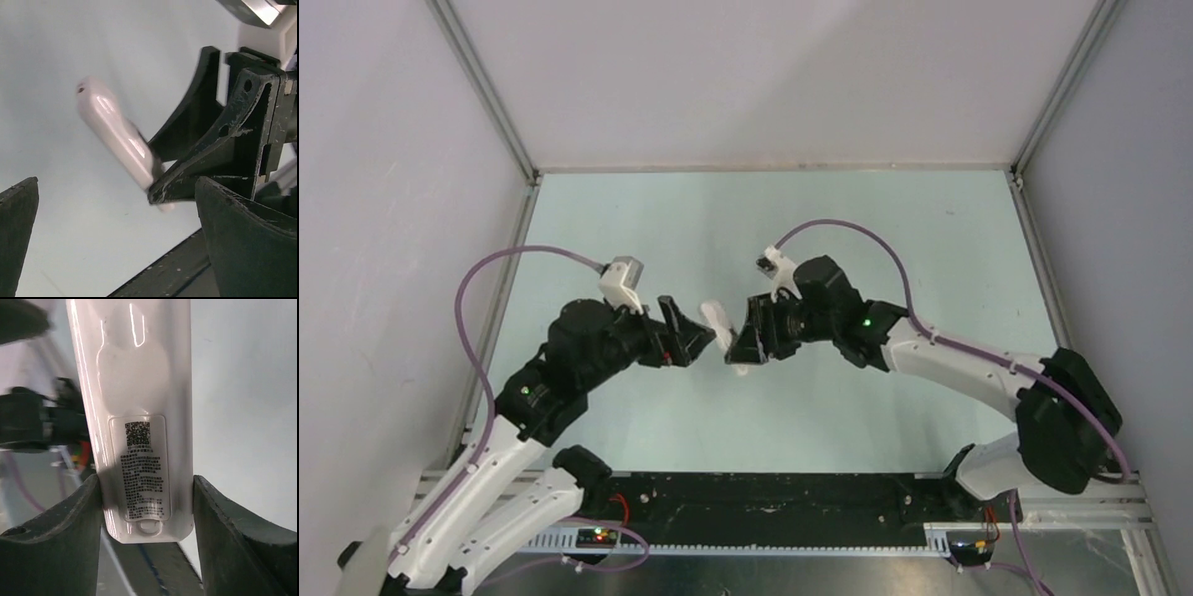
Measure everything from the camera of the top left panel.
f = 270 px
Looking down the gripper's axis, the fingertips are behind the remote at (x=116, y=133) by 1.7 inches.
